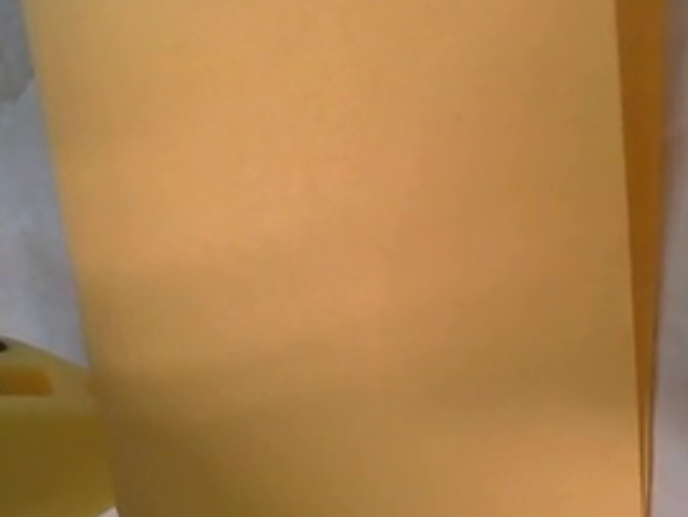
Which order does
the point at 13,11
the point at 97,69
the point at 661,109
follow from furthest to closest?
the point at 13,11, the point at 97,69, the point at 661,109

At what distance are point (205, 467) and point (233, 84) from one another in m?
0.052

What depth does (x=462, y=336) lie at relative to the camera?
0.117m

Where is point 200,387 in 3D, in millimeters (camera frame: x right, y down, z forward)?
(-18, 17, 132)

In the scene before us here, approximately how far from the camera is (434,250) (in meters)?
0.115

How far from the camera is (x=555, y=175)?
109mm

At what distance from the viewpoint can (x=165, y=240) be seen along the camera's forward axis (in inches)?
5.05

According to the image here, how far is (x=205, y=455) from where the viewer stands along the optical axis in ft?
0.446

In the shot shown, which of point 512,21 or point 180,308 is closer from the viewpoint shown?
point 512,21

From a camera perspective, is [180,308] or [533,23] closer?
[533,23]

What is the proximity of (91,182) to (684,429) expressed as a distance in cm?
8.0

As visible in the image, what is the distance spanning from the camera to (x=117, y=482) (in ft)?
0.479

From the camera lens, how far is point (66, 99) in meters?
0.130

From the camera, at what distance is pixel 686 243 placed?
0.339ft

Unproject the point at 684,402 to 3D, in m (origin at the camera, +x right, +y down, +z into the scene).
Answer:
(0.038, 0.016, 0.107)

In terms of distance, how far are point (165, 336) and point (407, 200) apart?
3.9 centimetres

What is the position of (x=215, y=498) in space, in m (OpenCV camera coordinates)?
(-0.017, 0.032, 0.137)

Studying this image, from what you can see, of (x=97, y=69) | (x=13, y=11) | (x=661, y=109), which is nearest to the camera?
(x=661, y=109)

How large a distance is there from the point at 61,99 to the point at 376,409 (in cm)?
5.6

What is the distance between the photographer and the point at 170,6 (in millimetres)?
119

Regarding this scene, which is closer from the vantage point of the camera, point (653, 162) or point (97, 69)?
point (653, 162)

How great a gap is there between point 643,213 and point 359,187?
1.28 inches

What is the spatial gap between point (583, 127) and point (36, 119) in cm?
14.8
